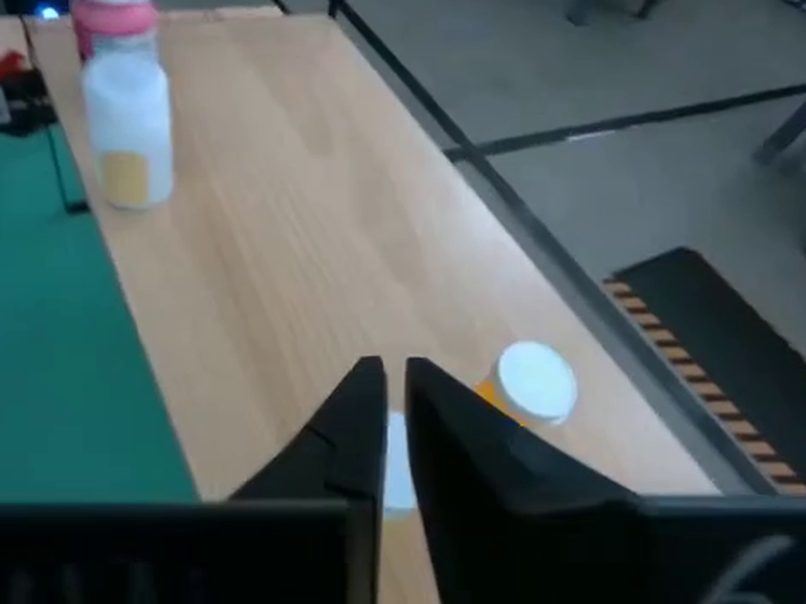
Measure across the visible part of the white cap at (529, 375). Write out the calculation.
Real size: about 2.8 cm
Edges: (498, 359), (576, 401)
Size in the image = sqrt((576 - 498)^2 + (401 - 359)^2) = 89 px
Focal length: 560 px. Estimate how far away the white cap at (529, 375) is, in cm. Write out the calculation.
Depth = focal length * real size / size in the image = 560 * 2.8 / 89 = 17.6 cm
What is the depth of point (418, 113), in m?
2.120
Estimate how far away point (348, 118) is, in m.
0.337
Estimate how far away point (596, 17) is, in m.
3.005
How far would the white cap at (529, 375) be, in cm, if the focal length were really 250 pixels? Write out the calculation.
Depth = focal length * real size / size in the image = 250 * 2.8 / 89 = 7.9 cm
